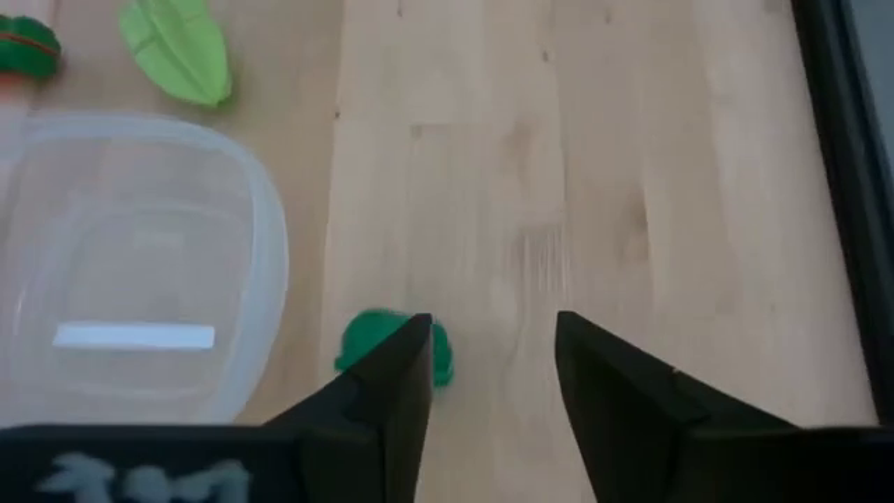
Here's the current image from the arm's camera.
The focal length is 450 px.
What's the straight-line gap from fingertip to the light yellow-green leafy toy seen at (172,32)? 27.5 centimeters.
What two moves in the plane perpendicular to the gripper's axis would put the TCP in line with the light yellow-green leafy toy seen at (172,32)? Left by 17.3 centimeters, up by 8.5 centimeters.
